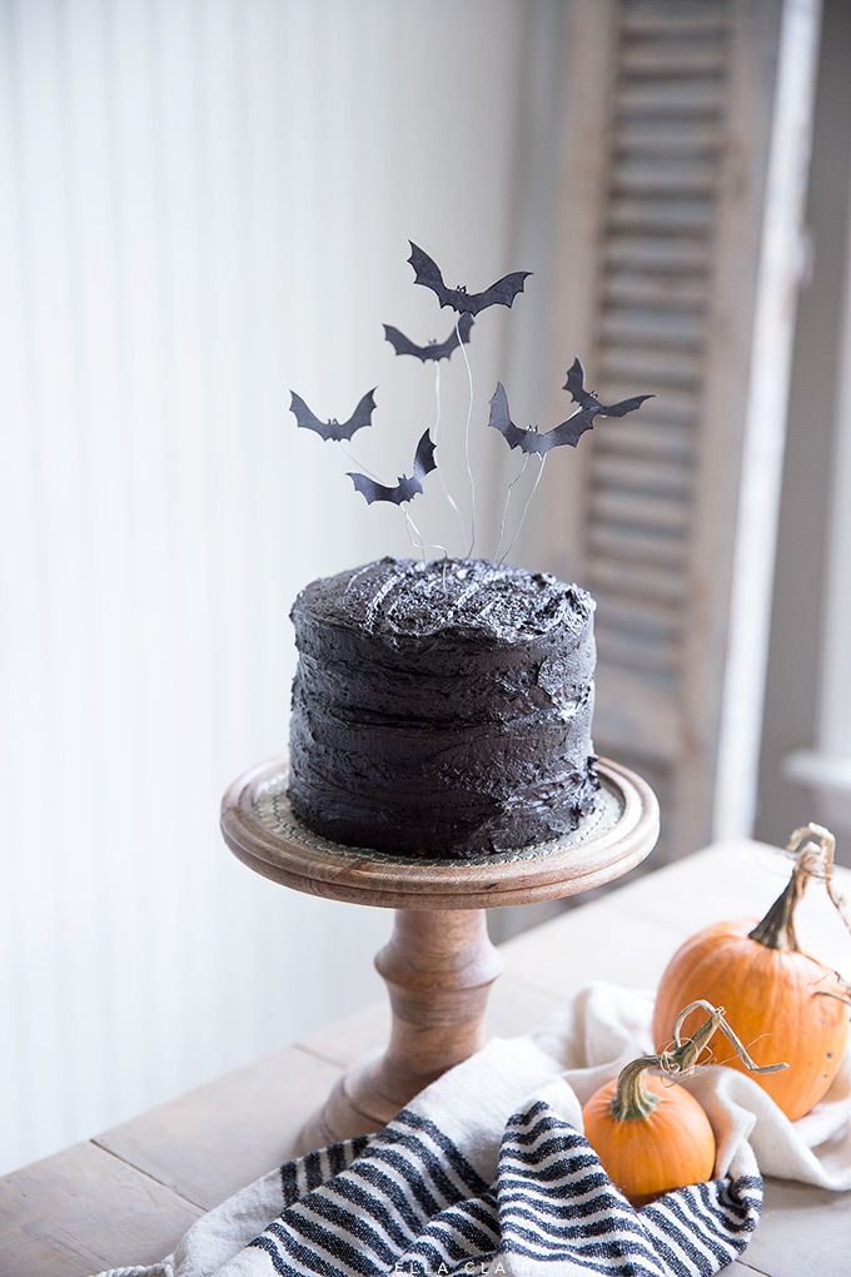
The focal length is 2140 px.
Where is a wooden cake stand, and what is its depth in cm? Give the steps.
Position in the image: (429, 923)
Edges: (303, 1134), (655, 809)
Apparent span = sqrt((655 - 303)**2 + (1134 - 809)**2) = 479 px
Physical span ~ 31.2 cm
Depth = focal length * physical span / apparent span = 2140 * 31.2 / 479 = 139.4 cm
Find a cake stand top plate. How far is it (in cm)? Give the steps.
Position in the image: (429, 876)
Edges: (225, 841), (651, 849)
Apparent span = sqrt((651 - 225)**2 + (849 - 841)**2) = 426 px
Physical span ~ 26.2 cm
Depth = focal length * physical span / apparent span = 2140 * 26.2 / 426 = 131.6 cm
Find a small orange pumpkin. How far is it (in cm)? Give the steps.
Position in the image: (658, 1116)
Edges: (623, 1193), (710, 1004)
Apparent span = sqrt((710 - 623)**2 + (1193 - 1004)**2) = 208 px
Physical span ~ 12.6 cm
Depth = focal length * physical span / apparent span = 2140 * 12.6 / 208 = 129.6 cm
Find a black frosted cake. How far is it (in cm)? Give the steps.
Position in the image: (443, 706)
Edges: (292, 716), (591, 699)
Apparent span = sqrt((591 - 292)**2 + (716 - 699)**2) = 299 px
Physical span ~ 18.5 cm
Depth = focal length * physical span / apparent span = 2140 * 18.5 / 299 = 132.4 cm
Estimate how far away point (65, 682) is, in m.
1.903
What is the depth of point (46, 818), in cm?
191.2
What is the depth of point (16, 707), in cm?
185.9
